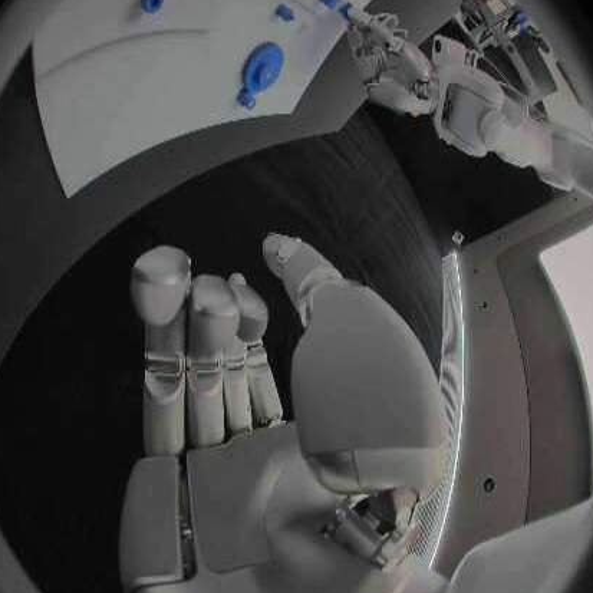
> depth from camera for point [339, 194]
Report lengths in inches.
43.6 inches from the camera.
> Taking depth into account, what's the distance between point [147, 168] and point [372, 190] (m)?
approx 1.559 meters
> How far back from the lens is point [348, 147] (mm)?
Somewhere near 1356 millimeters.
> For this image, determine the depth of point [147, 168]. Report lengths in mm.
The camera is 177 millimeters from point [147, 168].
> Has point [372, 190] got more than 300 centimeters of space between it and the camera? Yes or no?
no
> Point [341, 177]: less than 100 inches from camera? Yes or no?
yes
